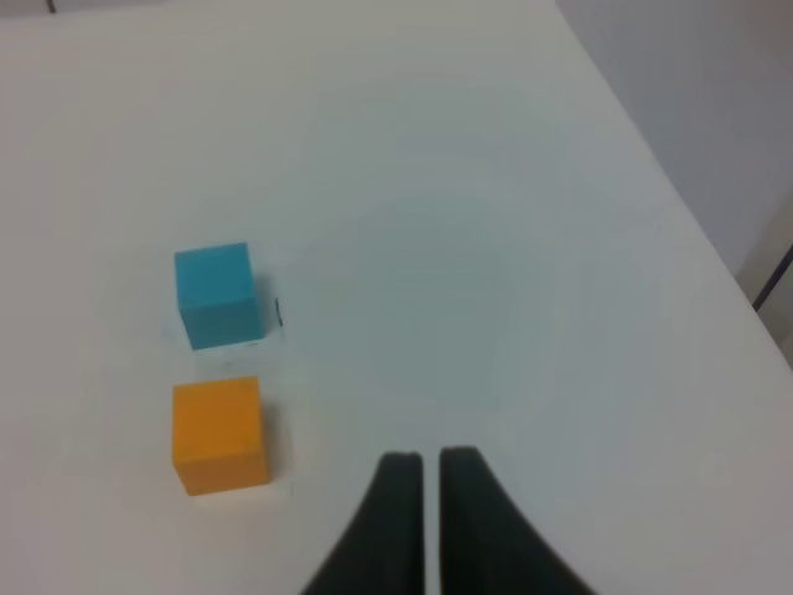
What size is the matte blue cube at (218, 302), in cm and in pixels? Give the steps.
True span ~ 5.4 cm
Endpoints: (209, 248), (225, 343)
Apparent span = sqrt((225 - 209)**2 + (343 - 248)**2) = 96 px
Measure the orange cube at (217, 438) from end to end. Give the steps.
True span ~ 5.3 cm
Endpoints: (210, 381), (224, 490)
Apparent span = sqrt((224 - 210)**2 + (490 - 381)**2) = 110 px
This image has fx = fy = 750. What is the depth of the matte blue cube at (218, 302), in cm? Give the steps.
Depth = focal length * true span / apparent span = 750 * 5.4 / 96 = 42.2 cm
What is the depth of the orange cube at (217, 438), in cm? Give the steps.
Depth = focal length * true span / apparent span = 750 * 5.3 / 110 = 36.1 cm
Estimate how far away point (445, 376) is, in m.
0.422
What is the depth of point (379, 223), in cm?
49.7
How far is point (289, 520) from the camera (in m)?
0.367
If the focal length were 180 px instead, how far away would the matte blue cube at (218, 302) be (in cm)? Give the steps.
Depth = focal length * true span / apparent span = 180 * 5.4 / 96 = 10.1 cm
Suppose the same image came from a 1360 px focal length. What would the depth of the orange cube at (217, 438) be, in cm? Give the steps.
Depth = focal length * true span / apparent span = 1360 * 5.3 / 110 = 65.5 cm
